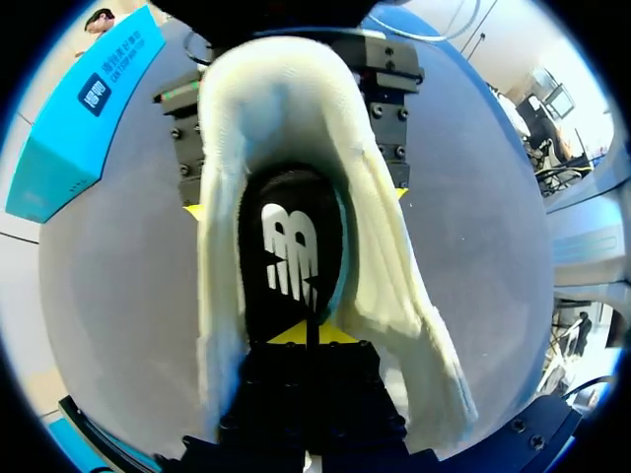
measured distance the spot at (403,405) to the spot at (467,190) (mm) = 216
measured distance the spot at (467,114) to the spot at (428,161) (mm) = 138
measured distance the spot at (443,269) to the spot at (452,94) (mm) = 247
